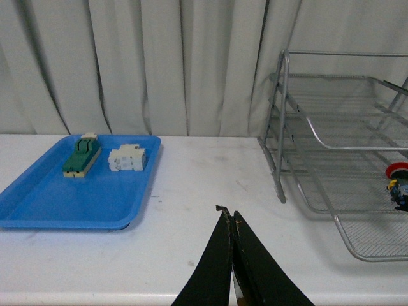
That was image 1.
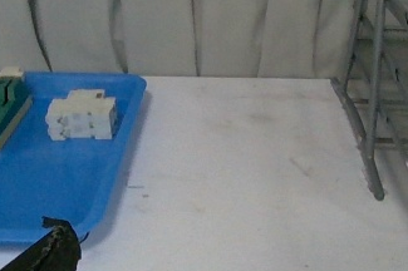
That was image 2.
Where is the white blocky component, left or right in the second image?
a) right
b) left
b

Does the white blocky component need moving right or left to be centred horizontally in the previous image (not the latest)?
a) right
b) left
a

